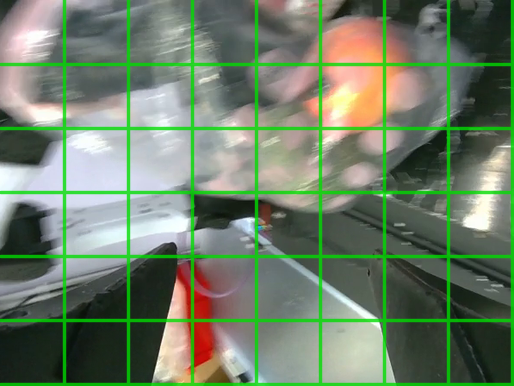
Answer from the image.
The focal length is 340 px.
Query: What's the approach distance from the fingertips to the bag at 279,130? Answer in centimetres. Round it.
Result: 11
